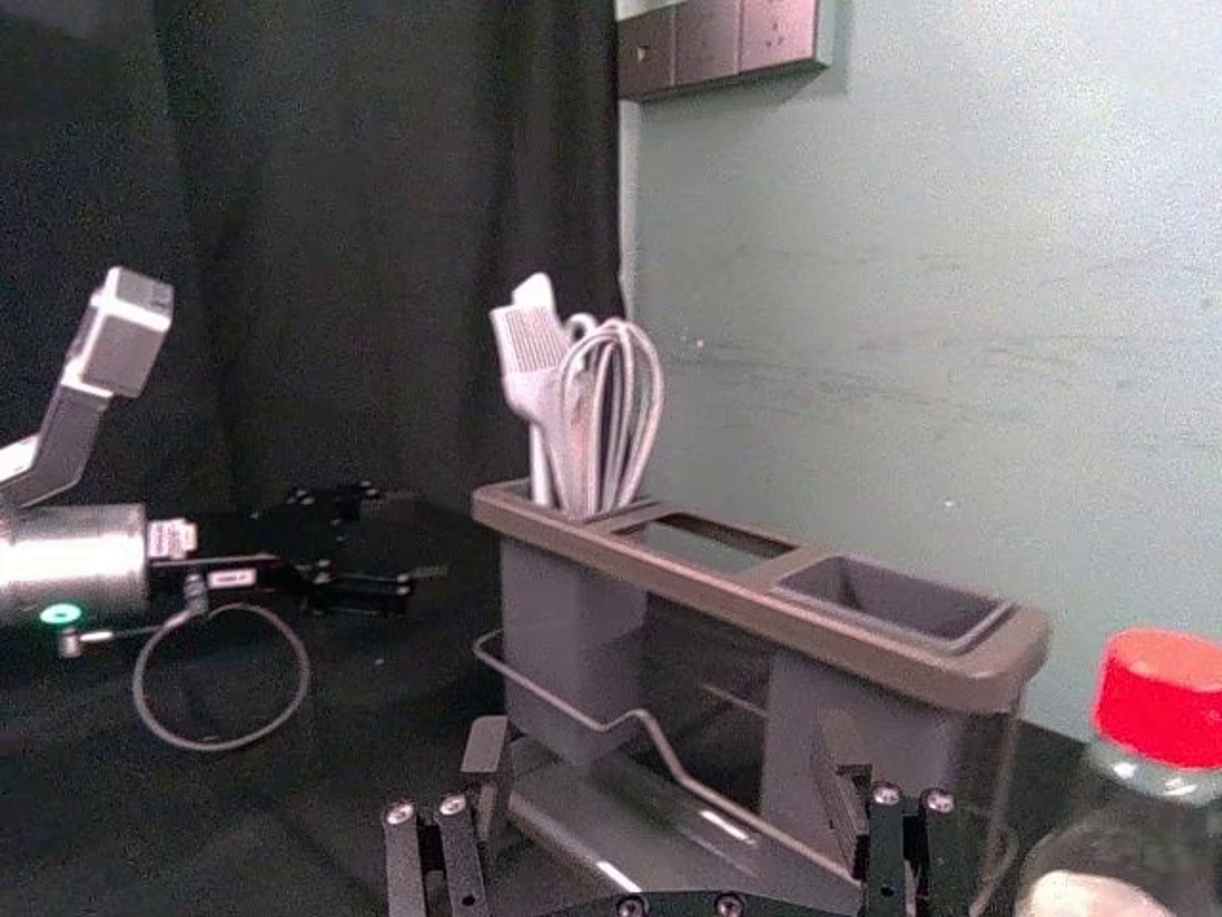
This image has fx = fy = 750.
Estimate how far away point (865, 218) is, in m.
0.772
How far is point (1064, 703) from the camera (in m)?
0.723
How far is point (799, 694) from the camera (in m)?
0.249
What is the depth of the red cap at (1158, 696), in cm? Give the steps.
Physical size ≈ 3.3 cm
Opposite edges: (1158, 631), (1158, 761)
Size in pixels = 761 - 631 = 130 px
Depth = focal length * physical size / size in pixels = 750 * 3.3 / 130 = 19.0 cm
